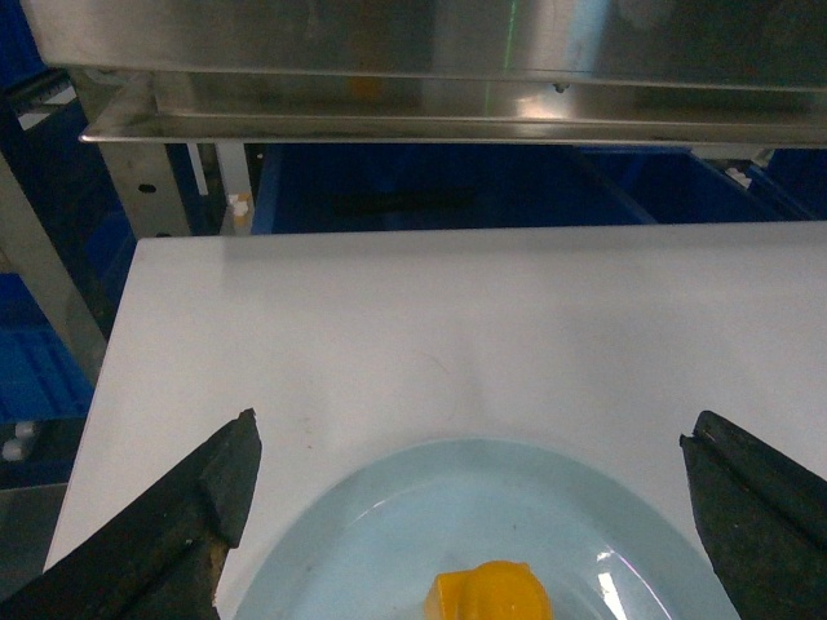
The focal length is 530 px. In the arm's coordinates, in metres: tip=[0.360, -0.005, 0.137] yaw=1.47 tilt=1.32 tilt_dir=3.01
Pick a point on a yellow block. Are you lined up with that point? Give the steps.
Yellow block: pixel (491, 593)
Spot straight below the gripper: (429, 582)
Error right in the picture ≈ 0.016 m
Error up in the picture ≈ -0.007 m
Picture right, in the arm's axes = (cos(yaw), sin(yaw)) = (cos(1.47), sin(1.47)) = (0.101, 0.995)
Picture up, in the arm's axes = (-sin(yaw), cos(yaw)) = (-0.995, 0.101)
Move = error right × picture right + error up × picture up = 0.016 × (0.101, 0.995) + (-0.007) × (-0.995, 0.101) = (0.009, 0.015) m
Target = tip + move = (0.360, -0.005) + (0.009, 0.015) = (0.369, 0.010) m
Length of the move = √(0.009² + 0.015²) = 0.017 m
Lined up (within 0.02 m)? 0.017 < 0.02, so yes
